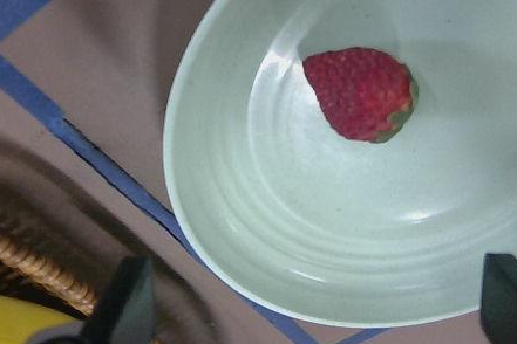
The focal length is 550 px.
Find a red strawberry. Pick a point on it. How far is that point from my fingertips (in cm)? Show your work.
Where the fingertips would meet: at (316, 262), depth ≈ 15.9 cm
Red strawberry: at (366, 90), depth ≈ 18.7 cm
Forward = object depth - fingertip depth = 18.7 - 15.9 = 2.8 cm
Right of the fingertips ≈ 1.9 cm
Down from the fingertips ≈ -5.2 cm
Straight-line distance = √(forward² + right² + down²) = √(2.8² + 1.9² + (-5.2)²) = 6.2 cm
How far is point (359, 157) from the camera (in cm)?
21.3
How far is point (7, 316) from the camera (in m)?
0.205
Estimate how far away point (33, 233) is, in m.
0.219
